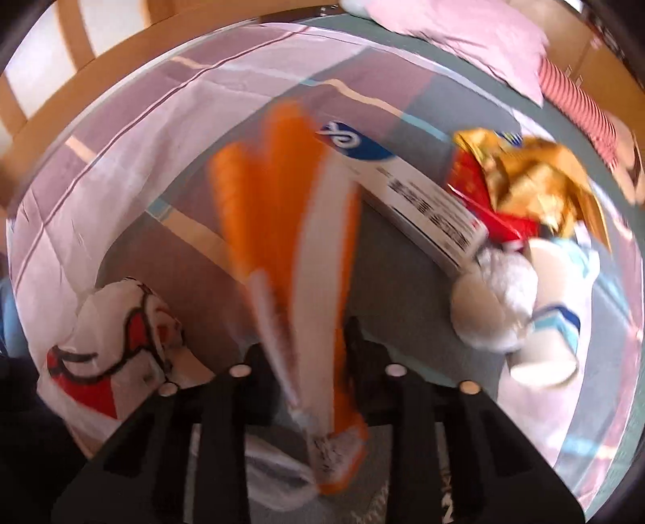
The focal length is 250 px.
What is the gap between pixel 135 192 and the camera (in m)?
0.158

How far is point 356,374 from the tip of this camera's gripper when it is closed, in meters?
0.053

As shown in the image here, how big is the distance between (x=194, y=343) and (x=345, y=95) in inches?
10.07

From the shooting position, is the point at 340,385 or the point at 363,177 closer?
the point at 340,385

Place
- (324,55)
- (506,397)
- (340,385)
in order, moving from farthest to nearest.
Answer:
(324,55) > (506,397) > (340,385)

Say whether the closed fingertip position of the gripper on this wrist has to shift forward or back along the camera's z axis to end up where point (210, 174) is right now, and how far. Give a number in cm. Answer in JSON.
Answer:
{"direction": "forward", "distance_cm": 3.6}

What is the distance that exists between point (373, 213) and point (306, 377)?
114mm

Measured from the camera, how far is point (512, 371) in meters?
0.115

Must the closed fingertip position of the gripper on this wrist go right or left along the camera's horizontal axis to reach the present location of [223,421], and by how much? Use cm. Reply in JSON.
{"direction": "left", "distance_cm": 2.7}

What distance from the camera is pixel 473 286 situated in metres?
0.114

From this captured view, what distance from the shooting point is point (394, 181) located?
0.141 meters

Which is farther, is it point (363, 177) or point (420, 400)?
point (363, 177)

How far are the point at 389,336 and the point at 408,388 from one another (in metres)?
0.063

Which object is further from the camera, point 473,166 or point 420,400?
point 473,166

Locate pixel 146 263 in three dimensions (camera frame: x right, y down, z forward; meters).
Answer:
(-0.115, 0.001, 0.136)

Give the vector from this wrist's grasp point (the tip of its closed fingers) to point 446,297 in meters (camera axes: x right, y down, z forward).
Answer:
(0.076, -0.015, 0.008)

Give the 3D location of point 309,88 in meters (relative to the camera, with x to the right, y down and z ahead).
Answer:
(-0.010, -0.186, 0.219)

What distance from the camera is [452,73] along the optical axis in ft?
0.945

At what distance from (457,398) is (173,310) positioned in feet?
0.479

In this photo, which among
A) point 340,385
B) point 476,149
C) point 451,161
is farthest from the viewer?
point 451,161

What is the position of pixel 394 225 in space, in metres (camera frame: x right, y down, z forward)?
(0.047, -0.023, 0.151)

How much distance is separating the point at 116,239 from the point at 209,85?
0.707 ft

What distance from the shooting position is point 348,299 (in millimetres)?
134

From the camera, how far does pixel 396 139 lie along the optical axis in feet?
0.622

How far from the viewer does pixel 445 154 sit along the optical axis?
187mm

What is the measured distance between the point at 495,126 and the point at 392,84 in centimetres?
14.7

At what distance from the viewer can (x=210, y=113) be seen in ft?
0.648
